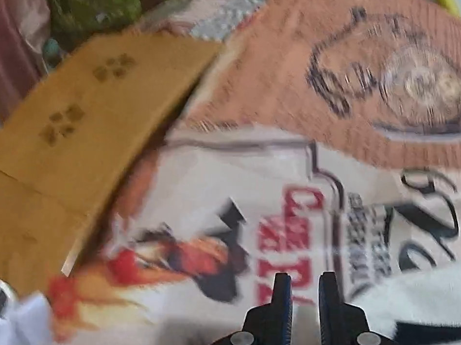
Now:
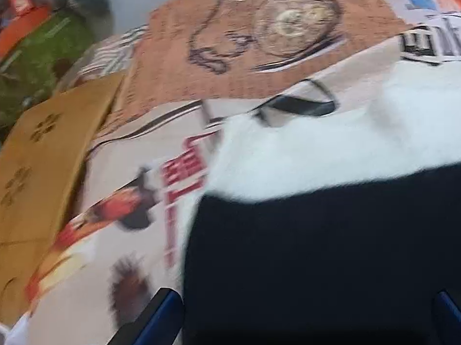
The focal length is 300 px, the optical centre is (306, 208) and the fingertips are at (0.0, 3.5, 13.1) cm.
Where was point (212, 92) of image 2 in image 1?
[326, 136]
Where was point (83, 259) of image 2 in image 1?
[146, 313]
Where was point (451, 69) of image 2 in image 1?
out of view
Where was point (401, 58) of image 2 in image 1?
out of view
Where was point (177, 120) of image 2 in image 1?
[281, 156]
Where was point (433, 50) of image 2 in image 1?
out of view
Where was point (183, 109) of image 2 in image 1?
[292, 145]
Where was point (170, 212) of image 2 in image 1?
[260, 291]
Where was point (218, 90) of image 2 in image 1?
[333, 137]
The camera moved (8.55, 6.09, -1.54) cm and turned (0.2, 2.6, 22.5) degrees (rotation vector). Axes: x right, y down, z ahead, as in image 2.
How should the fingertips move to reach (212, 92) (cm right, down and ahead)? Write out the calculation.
Same point in image 1: (326, 136)
Lens distortion: too large to triangulate
Depth ~ 31.2 cm
Right of the camera ~ -10.8 cm
Down from the camera ~ -13.2 cm
Offset = (right, down, depth) - fingertips = (-10.8, -13.2, 31.2) - (0.0, 3.5, 13.1) = (-10.8, -16.7, 18.1) cm
Between the fingers? no
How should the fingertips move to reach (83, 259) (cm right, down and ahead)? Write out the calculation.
Same point in image 1: (146, 313)
Lens distortion: too large to triangulate
Depth ~ 16.4 cm
Right of the camera ~ -15.6 cm
Down from the camera ~ 3.6 cm
Offset = (right, down, depth) - fingertips = (-15.6, 3.6, 16.4) - (0.0, 3.5, 13.1) = (-15.6, 0.1, 3.3) cm
Between the fingers? no
